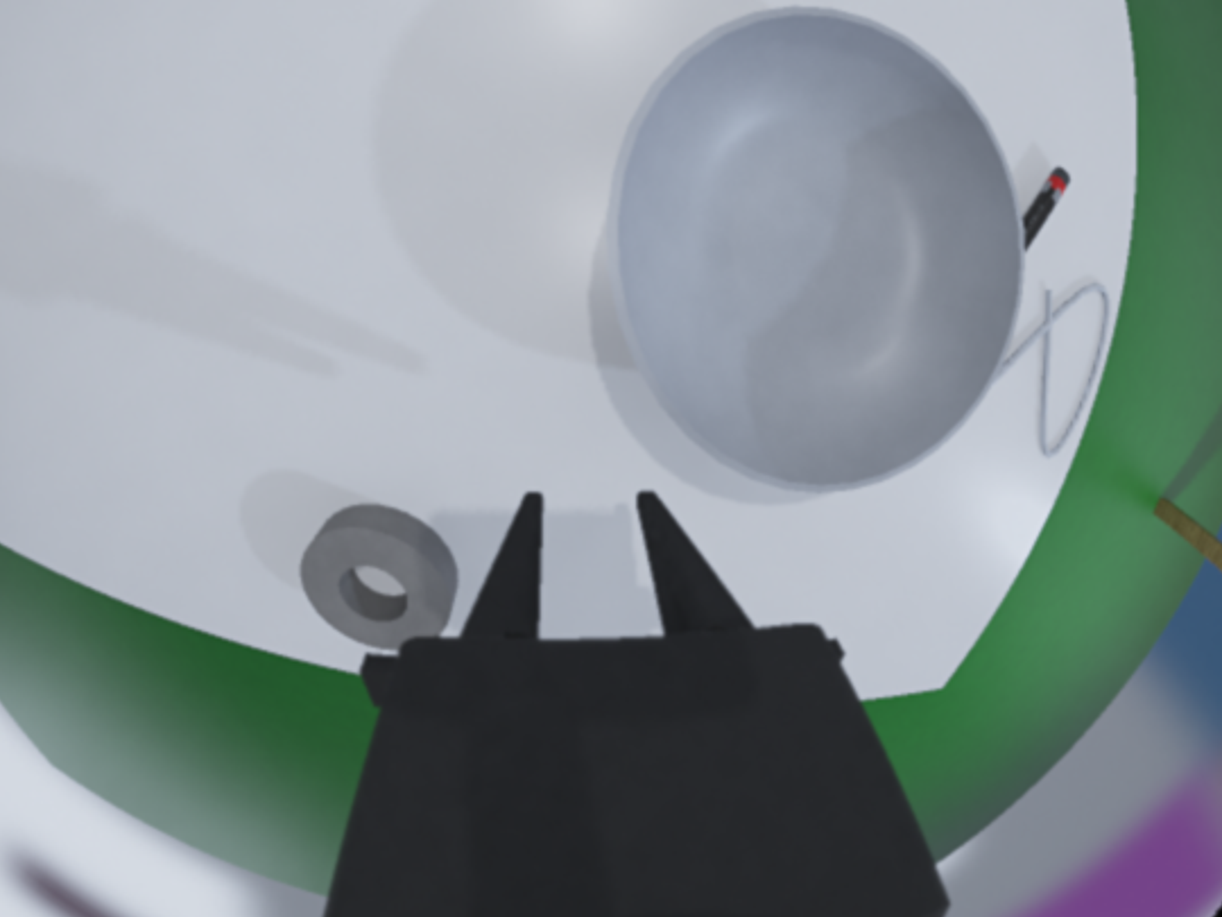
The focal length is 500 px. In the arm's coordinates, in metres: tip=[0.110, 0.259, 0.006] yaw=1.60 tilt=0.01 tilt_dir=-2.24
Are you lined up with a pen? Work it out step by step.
Pen: pixel (1044, 204)
Where the gripper would land: (585, 448)
Error right in the image ~ 0.212 m
Error up in the image ~ 0.123 m
Image right, in the arm's axes = (cos(yaw), sin(yaw)) = (cos(1.60), sin(1.60)) = (-0.029, 1.000)
Image up, in the arm's axes = (-sin(yaw), cos(yaw)) = (-1.000, -0.029)
Move = error right * image right + error up * image up = 0.212 * (-0.029, 1.000) + 0.123 * (-1.000, -0.029) = (-0.129, 0.208) m
Target = tip + move = (0.110, 0.259) + (-0.129, 0.208) = (-0.019, 0.467) m
Length of the move = sqrt((-0.129)**2 + 0.208**2) = 0.245 m
Lined up (within 0.02 m)? 0.245 >= 0.02, so no
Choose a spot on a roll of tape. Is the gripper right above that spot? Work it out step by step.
Roll of tape: pixel (390, 551)
Where the gripper would land: (585, 448)
Error right in the image ~ -0.077 m
Error up in the image ~ -0.036 m
Image right, in the arm's axes = (cos(yaw), sin(yaw)) = (cos(1.60), sin(1.60)) = (-0.029, 1.000)
Image up, in the arm's axes = (-sin(yaw), cos(yaw)) = (-1.000, -0.029)
Move = error right * image right + error up * image up = -0.077 * (-0.029, 1.000) + (-0.036) * (-1.000, -0.029) = (0.038, -0.076) m
Target = tip + move = (0.110, 0.259) + (0.038, -0.076) = (0.148, 0.183) m
Length of the move = sqrt(0.038**2 + (-0.076)**2) = 0.085 m
Lined up (within 0.02 m)? 0.085 >= 0.02, so no
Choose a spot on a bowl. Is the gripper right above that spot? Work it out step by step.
Bowl: pixel (813, 247)
Where the gripper would land: (585, 448)
Error right in the image ~ 0.083 m
Error up in the image ~ 0.080 m
Image right, in the arm's axes = (cos(yaw), sin(yaw)) = (cos(1.60), sin(1.60)) = (-0.029, 1.000)
Image up, in the arm's axes = (-sin(yaw), cos(yaw)) = (-1.000, -0.029)
Move = error right * image right + error up * image up = 0.083 * (-0.029, 1.000) + 0.080 * (-1.000, -0.029) = (-0.082, 0.081) m
Target = tip + move = (0.110, 0.259) + (-0.082, 0.081) = (0.028, 0.340) m
Length of the move = sqrt((-0.082)**2 + 0.081**2) = 0.115 m
Lined up (within 0.02 m)? 0.115 >= 0.02, so no
